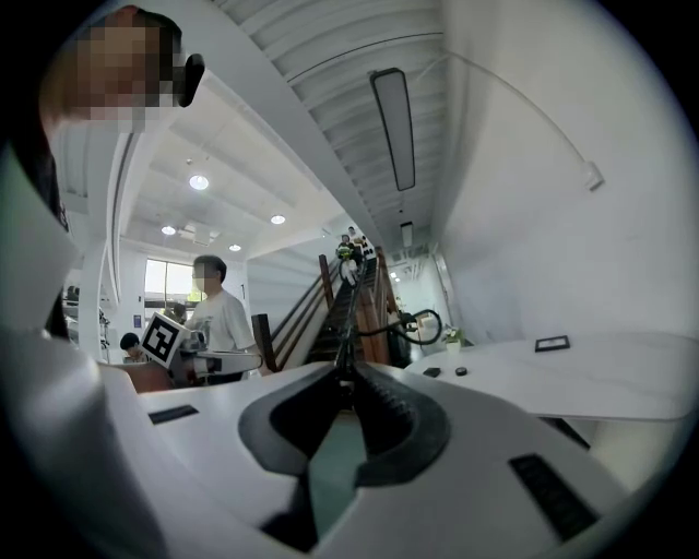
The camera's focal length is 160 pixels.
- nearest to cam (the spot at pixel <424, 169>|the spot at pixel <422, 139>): the spot at pixel <422, 139>
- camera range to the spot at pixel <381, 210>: 2.62 metres
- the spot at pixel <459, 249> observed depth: 2.15 metres
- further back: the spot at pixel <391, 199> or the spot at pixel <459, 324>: the spot at pixel <459, 324>
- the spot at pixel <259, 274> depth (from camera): 2.13 metres
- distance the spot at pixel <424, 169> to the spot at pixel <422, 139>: 0.51 metres
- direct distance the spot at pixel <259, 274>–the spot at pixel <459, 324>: 3.91 metres
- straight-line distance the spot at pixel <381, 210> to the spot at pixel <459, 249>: 1.38 metres
